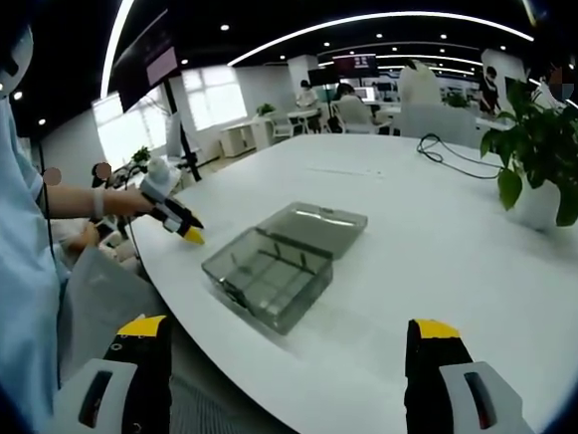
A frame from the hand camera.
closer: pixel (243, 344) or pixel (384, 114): Pixel (243, 344).
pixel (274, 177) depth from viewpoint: 71 centimeters.
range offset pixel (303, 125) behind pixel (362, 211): 316 centimeters.
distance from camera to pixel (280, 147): 113 centimeters.
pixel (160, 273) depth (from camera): 37 centimeters.
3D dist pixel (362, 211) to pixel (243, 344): 34 centimeters.
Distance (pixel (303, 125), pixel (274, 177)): 327 centimeters.
